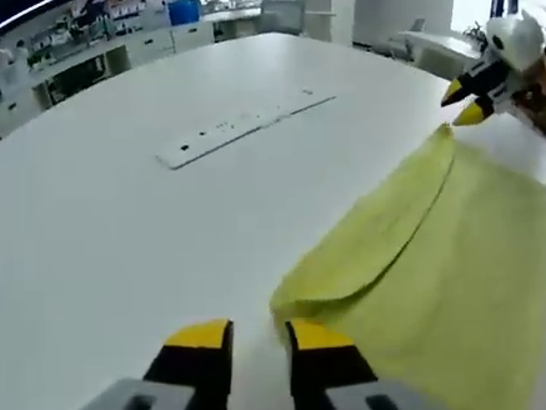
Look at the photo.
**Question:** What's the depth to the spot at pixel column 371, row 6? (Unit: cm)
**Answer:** 355.5cm

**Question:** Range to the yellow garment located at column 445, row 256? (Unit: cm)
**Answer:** 18.5cm

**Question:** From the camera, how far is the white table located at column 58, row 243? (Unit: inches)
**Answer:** 8.0in

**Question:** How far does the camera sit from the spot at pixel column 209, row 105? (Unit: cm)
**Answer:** 39.8cm

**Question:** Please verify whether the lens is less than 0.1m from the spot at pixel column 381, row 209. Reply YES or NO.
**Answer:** NO

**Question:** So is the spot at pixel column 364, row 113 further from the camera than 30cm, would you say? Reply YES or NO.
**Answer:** YES

